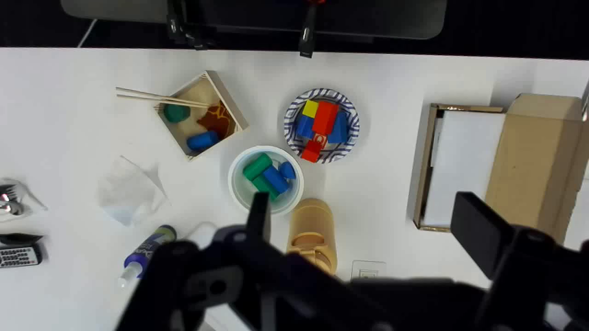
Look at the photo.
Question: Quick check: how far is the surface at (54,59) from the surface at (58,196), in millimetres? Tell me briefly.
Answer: Just about 307 millimeters.

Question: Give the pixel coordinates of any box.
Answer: (534,170)

